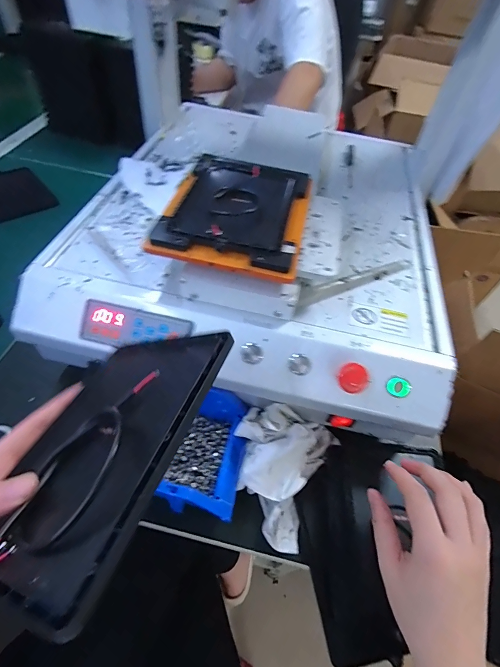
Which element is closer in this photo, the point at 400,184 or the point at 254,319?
the point at 254,319

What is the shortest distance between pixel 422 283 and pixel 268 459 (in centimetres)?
28.0

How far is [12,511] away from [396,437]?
37.6 cm

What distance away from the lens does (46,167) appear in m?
0.81

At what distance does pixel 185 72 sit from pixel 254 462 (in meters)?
0.92

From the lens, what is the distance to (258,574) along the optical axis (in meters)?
1.00

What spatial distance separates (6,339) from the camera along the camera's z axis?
0.50m

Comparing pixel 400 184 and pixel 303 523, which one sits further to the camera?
pixel 400 184

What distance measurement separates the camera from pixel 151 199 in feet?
1.54

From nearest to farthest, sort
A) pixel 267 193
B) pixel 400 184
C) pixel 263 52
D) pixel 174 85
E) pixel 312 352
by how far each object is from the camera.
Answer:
pixel 312 352 → pixel 267 193 → pixel 400 184 → pixel 174 85 → pixel 263 52

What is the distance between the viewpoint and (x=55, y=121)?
95.0cm

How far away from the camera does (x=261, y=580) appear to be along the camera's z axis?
99.2cm

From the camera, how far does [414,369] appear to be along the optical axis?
342mm

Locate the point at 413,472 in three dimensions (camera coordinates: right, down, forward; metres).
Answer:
(0.144, 0.123, 0.305)

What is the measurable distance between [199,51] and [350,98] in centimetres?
133.2

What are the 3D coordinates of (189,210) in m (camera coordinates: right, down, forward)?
(-0.064, -0.131, 0.369)

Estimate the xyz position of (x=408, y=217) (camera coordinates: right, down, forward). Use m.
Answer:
(0.234, -0.172, 0.513)

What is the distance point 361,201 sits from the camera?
535 mm

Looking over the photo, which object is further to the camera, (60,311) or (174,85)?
(174,85)

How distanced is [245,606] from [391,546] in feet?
2.98

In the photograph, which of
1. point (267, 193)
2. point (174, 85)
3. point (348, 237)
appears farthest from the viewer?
point (174, 85)

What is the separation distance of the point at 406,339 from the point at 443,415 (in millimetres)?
82

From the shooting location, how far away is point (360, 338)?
0.36m
